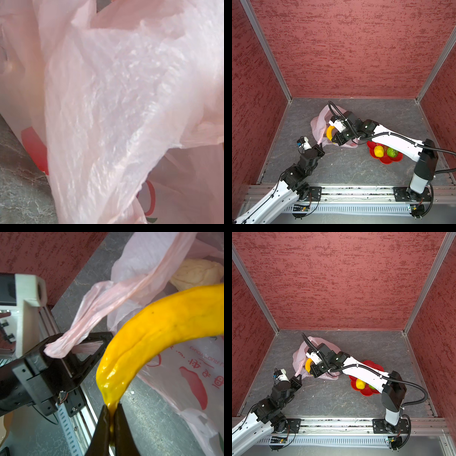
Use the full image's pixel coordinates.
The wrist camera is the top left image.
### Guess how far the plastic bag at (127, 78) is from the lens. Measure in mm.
91

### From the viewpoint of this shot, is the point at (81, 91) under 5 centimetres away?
No

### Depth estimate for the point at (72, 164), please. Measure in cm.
8.8

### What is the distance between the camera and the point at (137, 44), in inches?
3.7

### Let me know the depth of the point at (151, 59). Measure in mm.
94

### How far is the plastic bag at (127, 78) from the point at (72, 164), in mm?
37

